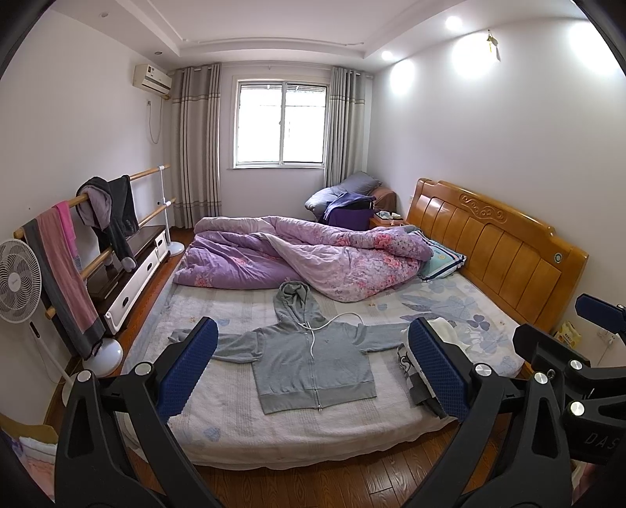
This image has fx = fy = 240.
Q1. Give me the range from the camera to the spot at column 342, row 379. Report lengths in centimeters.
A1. Somewhere near 79.2cm.

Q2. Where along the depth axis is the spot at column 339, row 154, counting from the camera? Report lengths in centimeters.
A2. 331.9cm from the camera.

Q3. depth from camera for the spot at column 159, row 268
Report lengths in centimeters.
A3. About 222.6cm.

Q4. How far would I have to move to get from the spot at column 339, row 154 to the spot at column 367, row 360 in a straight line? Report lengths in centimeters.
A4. ~308.1cm

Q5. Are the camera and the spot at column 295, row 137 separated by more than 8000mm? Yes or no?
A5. No.

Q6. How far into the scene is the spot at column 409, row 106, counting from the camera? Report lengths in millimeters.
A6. About 2211mm.

